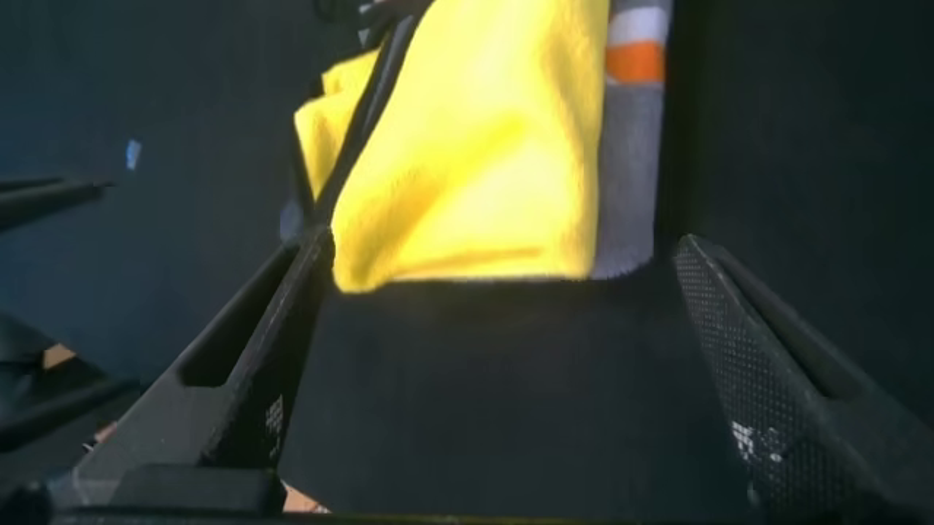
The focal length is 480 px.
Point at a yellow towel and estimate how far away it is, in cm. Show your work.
Pixel: (467, 161)
Endpoints: (365, 146), (597, 146)
Span in pixels = 597 − 365 = 232 px
Actual span ≈ 10.3 cm
Depth = focal length × actual span / span in pixels = 480 × 10.3 / 232 = 21.3 cm
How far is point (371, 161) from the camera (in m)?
0.22
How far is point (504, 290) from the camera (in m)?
0.29
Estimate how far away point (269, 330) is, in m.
0.09
